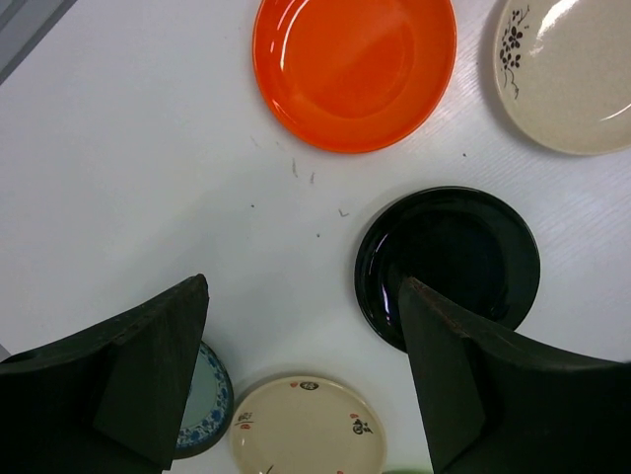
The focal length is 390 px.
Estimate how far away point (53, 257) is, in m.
0.366
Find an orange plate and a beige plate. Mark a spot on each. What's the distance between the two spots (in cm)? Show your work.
Orange plate: at (353, 73), depth: about 30.1 cm
Beige plate: at (306, 425), depth: about 38.0 cm
Gap in the image plane: about 31.6 cm
Depth gap = 38.0 - 30.1 = 7.9 cm
Straight-line distance = sqrt(gap in the image plane^2 + depth gap^2) = sqrt(31.6^2 + 7.9^2) = 32.6 cm
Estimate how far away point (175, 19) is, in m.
0.307
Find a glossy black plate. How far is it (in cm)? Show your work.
Location: (456, 239)
Opposite edges: (355, 282), (535, 246)
Apparent size = sqrt((535 - 355)^2 + (282 - 246)^2) = 184 px
Real size: about 14.8 cm
Depth = focal length * real size / apparent size = 390 * 14.8 / 184 = 31.4 cm
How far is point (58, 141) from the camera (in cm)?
33.9
